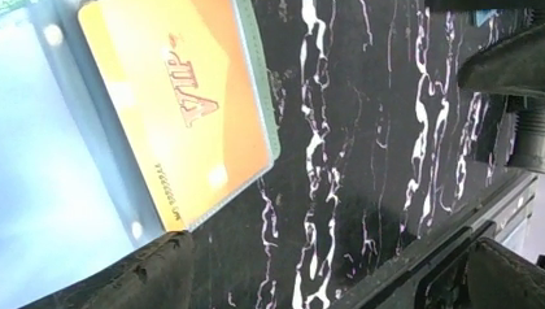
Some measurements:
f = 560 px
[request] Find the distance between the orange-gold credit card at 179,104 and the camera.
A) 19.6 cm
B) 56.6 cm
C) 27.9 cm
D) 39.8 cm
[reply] A
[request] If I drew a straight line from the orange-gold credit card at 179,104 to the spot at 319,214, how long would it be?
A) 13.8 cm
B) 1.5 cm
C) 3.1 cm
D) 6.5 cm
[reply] A
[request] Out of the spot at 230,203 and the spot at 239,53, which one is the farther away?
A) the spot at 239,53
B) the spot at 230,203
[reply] B
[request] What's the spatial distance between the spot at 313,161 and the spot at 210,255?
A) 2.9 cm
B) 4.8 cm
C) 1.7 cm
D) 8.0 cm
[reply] D
